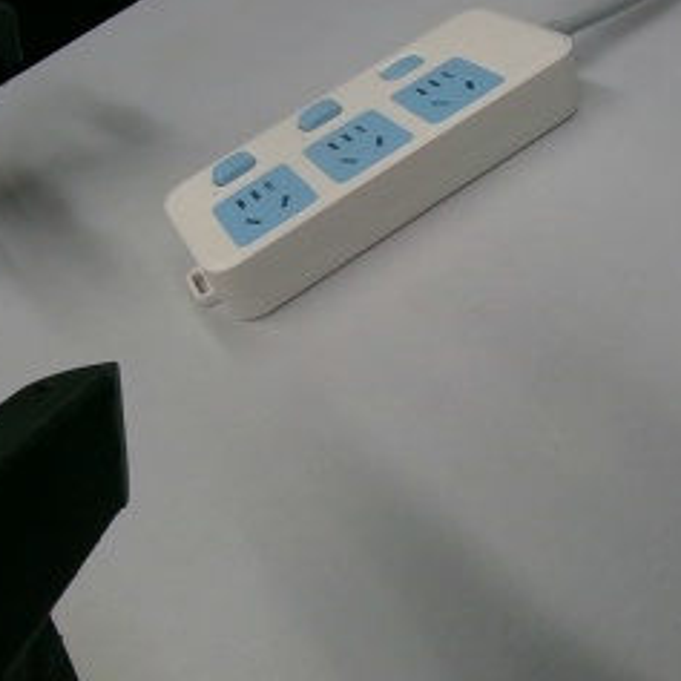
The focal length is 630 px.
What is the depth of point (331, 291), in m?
0.234
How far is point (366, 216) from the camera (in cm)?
22.9
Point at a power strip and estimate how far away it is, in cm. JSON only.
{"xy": [377, 150], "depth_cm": 22.9}
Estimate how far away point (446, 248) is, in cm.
22.9
